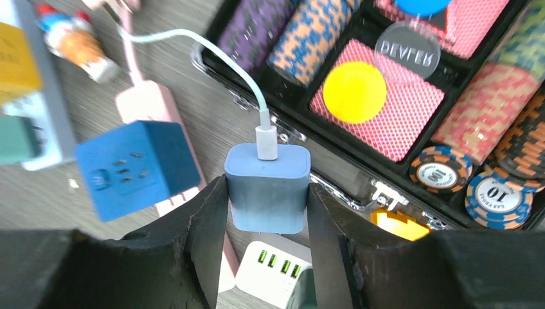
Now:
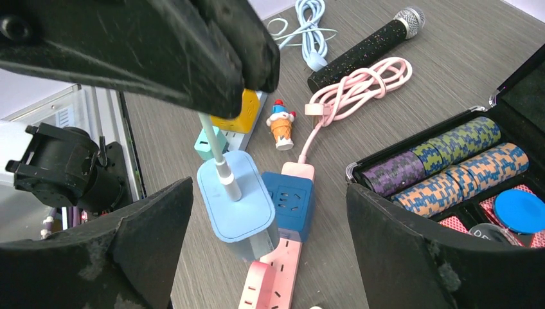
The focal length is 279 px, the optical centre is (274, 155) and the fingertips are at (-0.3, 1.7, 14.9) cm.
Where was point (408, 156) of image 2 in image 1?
out of view
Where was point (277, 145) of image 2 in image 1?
[94, 78]
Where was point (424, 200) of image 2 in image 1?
[305, 46]
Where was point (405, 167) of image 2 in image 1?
[260, 11]
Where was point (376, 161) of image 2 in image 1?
[224, 23]
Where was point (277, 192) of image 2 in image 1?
[110, 165]
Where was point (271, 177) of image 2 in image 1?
[91, 148]
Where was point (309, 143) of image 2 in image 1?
[131, 49]
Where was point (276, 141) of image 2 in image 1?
[88, 73]
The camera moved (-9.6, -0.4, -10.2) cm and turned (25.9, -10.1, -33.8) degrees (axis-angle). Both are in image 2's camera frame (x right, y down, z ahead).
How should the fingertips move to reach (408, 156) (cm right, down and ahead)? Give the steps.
Same point in image 1: out of view, so can't triangulate
Estimated depth ≈ 34.0 cm
Right of the camera ≈ 16.5 cm
Down from the camera ≈ 0.1 cm
From the fingertips = (right, down, depth) − fingertips = (16.5, 0.1, 34.0) − (-0.3, 1.7, 14.9) = (16.8, -1.6, 19.1) cm
Between the fingers? no
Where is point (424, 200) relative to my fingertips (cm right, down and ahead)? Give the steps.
Same point in image 1: (305, 46)
Lens distortion: small
Corrected for the turn = (305, 46) rotated by (-25.9, 10.1, 33.8) degrees = (371, 218)
Shift in x = 371 − 424 = -53 px
Pixels from centre = 371 − 274 = 97 px
Depth = (focal length × move right − pixels from centre × move ahead) ÷ shift = (279 × (-9.6) − 97 × (-10.2)) ÷ (-53) = (-2678.4 − (-989.4)) ÷ (-53) = -1689 ÷ (-53) = 31.9 cm
Right of the camera ≈ 17.4 cm
Down from the camera ≈ 5.2 cm
From the fingertips = (right, down, depth) − fingertips = (17.4, 5.2, 31.9) − (-0.3, 1.7, 14.9) = (17.7, 3.5, 17.0) cm
Between the fingers? no
